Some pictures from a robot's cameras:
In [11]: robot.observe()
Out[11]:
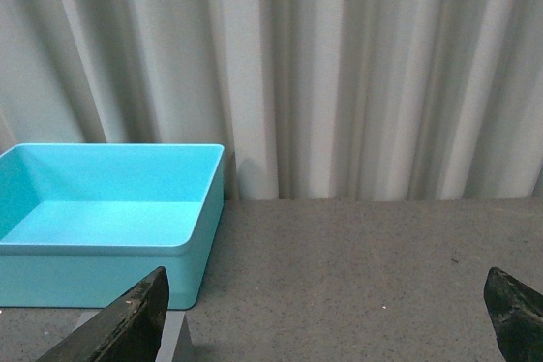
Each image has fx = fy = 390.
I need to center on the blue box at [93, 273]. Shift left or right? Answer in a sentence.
It's left for the blue box at [93, 273].
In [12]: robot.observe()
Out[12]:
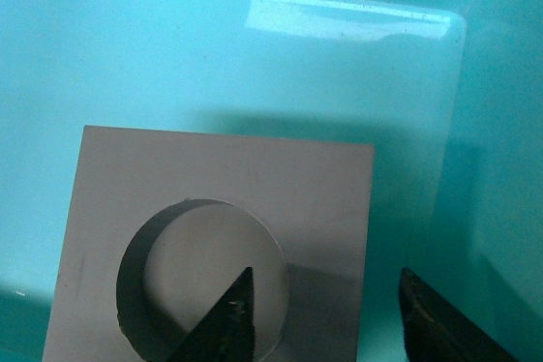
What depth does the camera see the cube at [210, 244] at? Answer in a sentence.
It's roughly 11.8 centimeters from the lens.
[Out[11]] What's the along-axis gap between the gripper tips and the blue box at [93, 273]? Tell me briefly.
About 22.8 centimeters, forward only.
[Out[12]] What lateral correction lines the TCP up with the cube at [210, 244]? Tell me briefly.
3.1 centimeters left or so.
